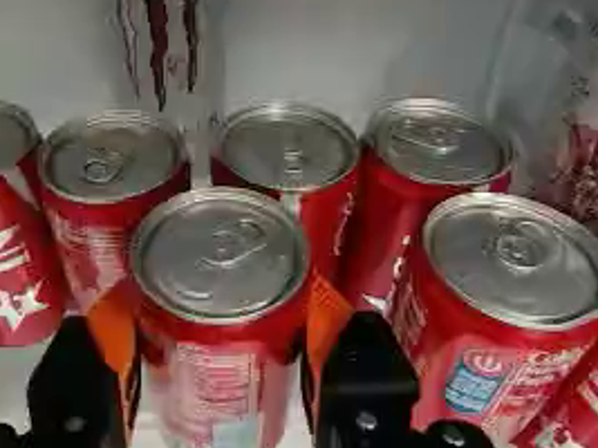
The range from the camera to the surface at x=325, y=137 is 208 mm.
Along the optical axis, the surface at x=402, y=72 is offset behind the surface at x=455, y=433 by 239 mm.
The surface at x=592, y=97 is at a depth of 204 mm.
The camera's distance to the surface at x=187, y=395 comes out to 170 mm.
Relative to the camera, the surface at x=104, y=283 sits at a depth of 193 mm.
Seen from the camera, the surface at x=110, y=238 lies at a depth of 177 mm.
